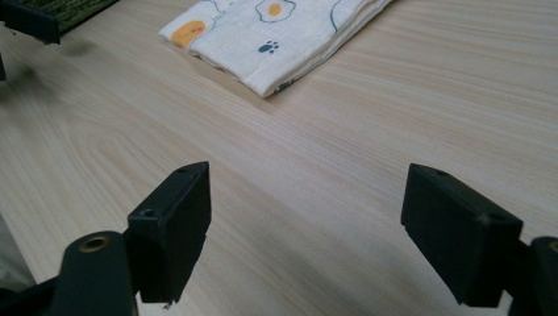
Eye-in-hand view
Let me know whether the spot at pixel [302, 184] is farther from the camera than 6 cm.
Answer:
Yes
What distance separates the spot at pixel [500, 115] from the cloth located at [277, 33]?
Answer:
14.6 cm
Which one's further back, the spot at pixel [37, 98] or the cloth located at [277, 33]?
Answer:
The spot at pixel [37, 98]
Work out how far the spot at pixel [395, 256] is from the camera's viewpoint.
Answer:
11.7 cm
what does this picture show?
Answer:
a black two-fingered gripper is held open over a light wood-grain surface, with a folded white patterned cloth lying ahead of it and part of a dark green and black object off in the corner.
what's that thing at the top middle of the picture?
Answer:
it's a folded white cloth with a printed pattern on it.
